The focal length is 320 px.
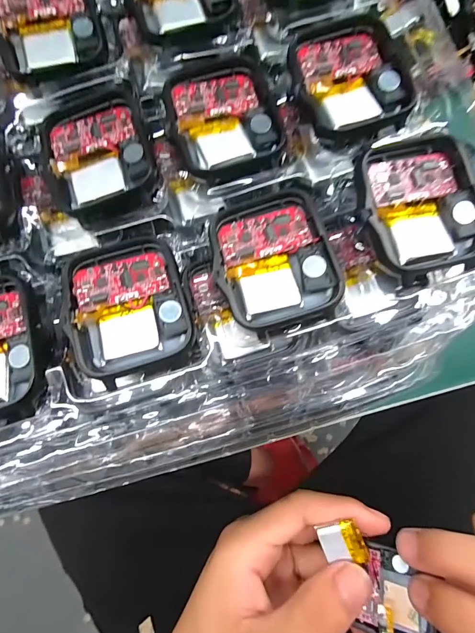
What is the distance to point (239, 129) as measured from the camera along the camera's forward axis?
11.7 cm

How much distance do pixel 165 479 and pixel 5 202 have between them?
1.213 ft

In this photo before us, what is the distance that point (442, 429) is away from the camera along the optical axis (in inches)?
17.04

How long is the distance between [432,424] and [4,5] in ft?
1.781

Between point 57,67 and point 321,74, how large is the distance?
0.323ft

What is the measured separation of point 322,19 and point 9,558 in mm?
1162

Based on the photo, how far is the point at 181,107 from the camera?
116 mm

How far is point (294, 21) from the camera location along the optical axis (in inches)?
4.73

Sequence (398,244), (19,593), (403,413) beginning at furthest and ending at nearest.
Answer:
(19,593), (403,413), (398,244)

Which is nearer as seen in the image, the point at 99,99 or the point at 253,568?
the point at 99,99

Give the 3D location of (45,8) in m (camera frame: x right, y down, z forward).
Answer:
(-0.071, -0.114, 0.119)

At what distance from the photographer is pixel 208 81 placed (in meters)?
0.119

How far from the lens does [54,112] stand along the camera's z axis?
118mm

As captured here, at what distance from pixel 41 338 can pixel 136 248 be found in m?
0.042

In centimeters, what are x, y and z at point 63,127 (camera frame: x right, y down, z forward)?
(-6.3, -6.9, 11.7)

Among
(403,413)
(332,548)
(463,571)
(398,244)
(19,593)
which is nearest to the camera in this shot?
(398,244)

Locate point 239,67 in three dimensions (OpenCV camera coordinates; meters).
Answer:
(0.001, -0.093, 0.120)

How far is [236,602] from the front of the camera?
6.18 inches

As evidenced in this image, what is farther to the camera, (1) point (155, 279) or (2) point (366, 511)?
(2) point (366, 511)

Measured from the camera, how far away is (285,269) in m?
0.108

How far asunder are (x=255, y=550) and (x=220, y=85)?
213 mm

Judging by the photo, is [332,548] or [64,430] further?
[332,548]

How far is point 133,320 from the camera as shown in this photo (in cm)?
11.8
